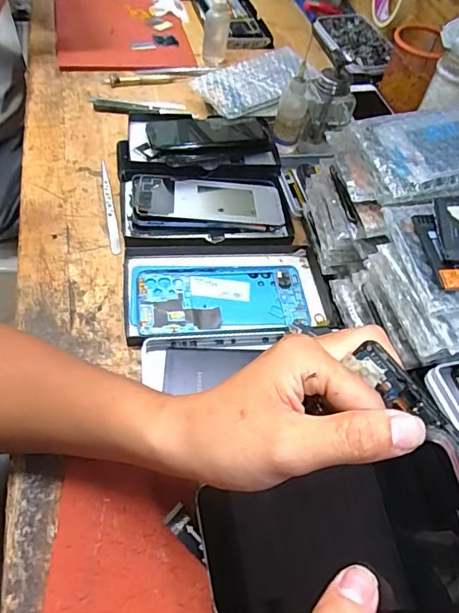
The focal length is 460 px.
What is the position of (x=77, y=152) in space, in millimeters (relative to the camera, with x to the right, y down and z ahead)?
(-179, -181, 535)

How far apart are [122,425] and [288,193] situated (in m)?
0.369

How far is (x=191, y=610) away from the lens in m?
0.290

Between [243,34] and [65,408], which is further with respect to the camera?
[243,34]

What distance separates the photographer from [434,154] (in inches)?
14.04

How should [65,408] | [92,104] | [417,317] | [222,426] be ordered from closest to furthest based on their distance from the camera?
[222,426] < [65,408] < [417,317] < [92,104]

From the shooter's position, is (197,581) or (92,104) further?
(92,104)

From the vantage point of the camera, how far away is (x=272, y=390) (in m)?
0.228

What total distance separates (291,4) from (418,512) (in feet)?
2.723

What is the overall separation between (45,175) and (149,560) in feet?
1.312

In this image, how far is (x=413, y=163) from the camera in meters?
0.353

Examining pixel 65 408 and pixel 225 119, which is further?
pixel 225 119

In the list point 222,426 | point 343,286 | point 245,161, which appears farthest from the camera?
point 245,161

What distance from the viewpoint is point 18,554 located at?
11.78 inches

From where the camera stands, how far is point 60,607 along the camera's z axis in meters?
0.282

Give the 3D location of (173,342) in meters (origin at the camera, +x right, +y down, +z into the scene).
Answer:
(-0.049, 0.031, 0.397)

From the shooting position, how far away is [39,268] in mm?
435

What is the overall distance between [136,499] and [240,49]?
0.677 metres

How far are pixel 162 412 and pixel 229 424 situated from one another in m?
0.045

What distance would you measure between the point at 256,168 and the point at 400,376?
1.177 feet

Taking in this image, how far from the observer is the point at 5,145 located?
0.700 meters

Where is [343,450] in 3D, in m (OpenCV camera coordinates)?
(0.050, 0.064, 0.206)

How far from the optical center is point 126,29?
0.721m
